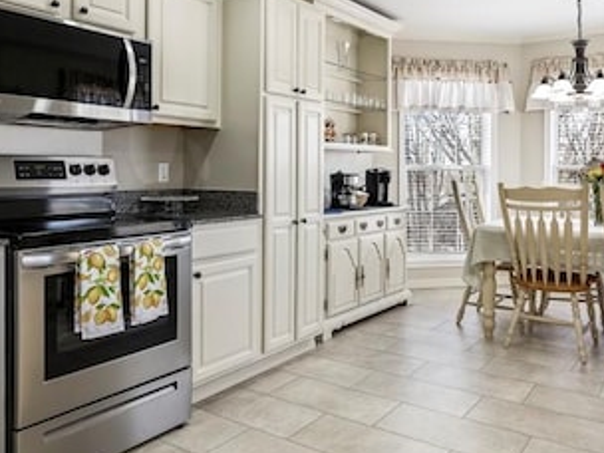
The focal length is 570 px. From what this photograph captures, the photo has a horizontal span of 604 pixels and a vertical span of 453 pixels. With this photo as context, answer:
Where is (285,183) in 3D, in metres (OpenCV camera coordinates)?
(-0.09, -0.27, 3.43)

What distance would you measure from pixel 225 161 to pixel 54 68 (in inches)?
46.1

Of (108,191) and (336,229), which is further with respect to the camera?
(336,229)

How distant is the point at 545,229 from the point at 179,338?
2.25 m

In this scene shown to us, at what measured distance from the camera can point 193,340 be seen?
2.85 m

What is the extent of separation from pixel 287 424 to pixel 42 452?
103 centimetres

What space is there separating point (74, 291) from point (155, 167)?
4.27 feet

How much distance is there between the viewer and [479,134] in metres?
5.54

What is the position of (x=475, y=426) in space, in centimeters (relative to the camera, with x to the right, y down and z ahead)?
(81, 91, 267)

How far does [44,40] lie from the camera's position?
2389 millimetres

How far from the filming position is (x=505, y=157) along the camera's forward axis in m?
5.52

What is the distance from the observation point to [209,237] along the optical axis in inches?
114

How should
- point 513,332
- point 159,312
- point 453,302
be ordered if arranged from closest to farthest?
point 159,312, point 513,332, point 453,302

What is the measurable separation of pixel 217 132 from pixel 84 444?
1807 mm

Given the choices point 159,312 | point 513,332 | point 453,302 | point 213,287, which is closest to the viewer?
point 159,312

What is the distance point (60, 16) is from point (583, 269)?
124 inches

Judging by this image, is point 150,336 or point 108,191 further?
point 108,191

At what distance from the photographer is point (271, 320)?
3.35 meters

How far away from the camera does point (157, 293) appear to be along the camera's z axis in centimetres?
248

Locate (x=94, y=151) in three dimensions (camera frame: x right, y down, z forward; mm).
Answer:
(-1083, -404, 3028)

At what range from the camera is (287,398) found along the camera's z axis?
304cm

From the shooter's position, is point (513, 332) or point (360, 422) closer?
point (360, 422)

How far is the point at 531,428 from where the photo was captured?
2.63 meters
